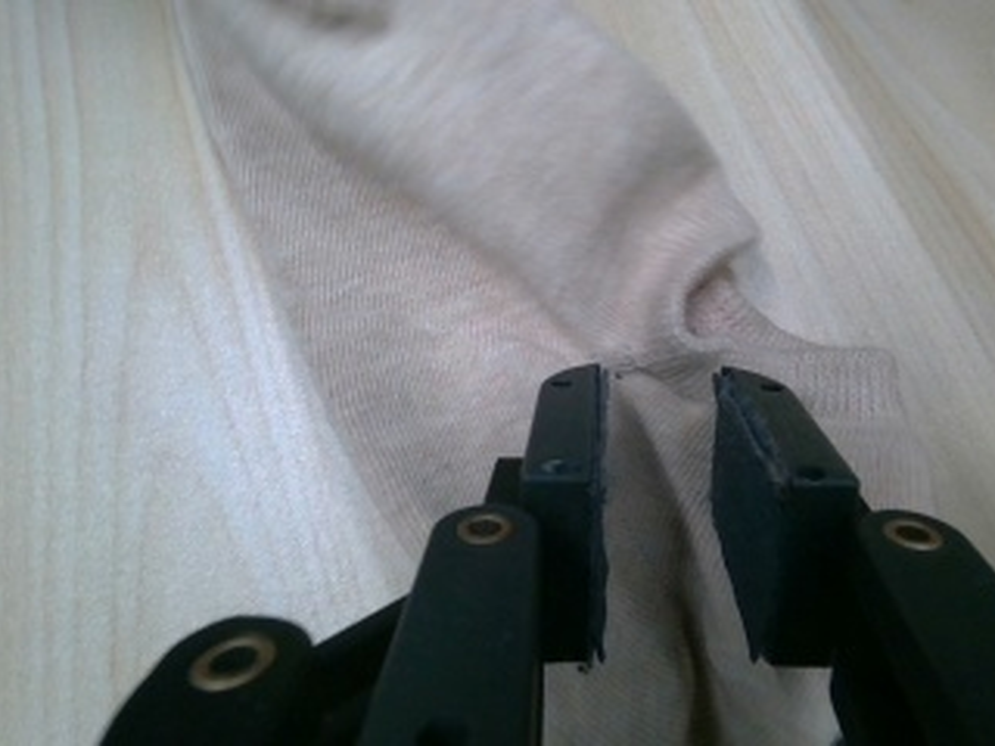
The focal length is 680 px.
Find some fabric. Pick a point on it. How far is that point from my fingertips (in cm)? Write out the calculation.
Where the fingertips would meet: pixel (647, 412), depth ≈ 11.2 cm
Fabric: pixel (495, 222), depth ≈ 11.2 cm
Ahead = object depth - fingertip depth = 11.2 - 11.2 = 0.0 cm
Right of the fingertips ≈ -2.5 cm
Down from the fingertips ≈ -3.2 cm
Total distance = sqrt(ahead^2 + right^2 + down^2) = sqrt(0.0^2 + (-2.5)^2 + (-3.2)^2) = 4.1 cm
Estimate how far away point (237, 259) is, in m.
0.126
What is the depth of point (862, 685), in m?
0.063
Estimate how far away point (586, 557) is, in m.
0.069
